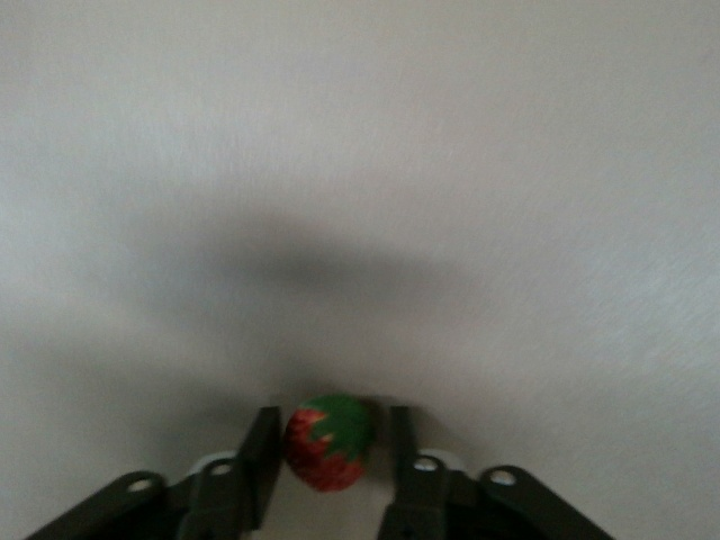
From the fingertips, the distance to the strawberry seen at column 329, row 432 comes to 2.8 cm.
